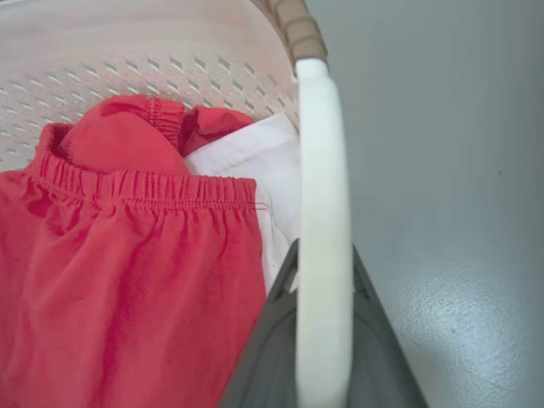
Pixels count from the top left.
Operator: Give the range difference of pixel 463,34 relative to pixel 155,380. I need it in cm.
Robot: 4.8 cm
Operator: What is the direct line distance between pixel 87,286 and pixel 147,401, in cm?
Robot: 6.4 cm
Operator: What depth does the camera see pixel 147,401 at, in cm?
Robot: 16.6 cm
Operator: What's the 3D distance pixel 463,34 to pixel 119,299, in cm?
Robot: 25.1 cm
Operator: What is the true 3D distance from pixel 155,380 to pixel 144,293, in cm?
Robot: 4.1 cm
Operator: distance from camera to pixel 119,299, in cm?
Robot: 17.5 cm
